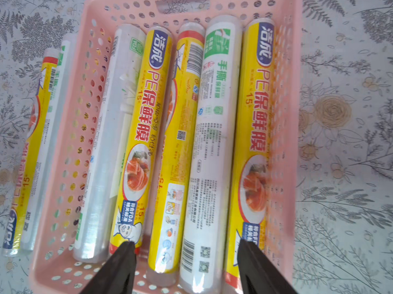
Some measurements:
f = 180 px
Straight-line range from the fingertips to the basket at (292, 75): 16.5 cm.
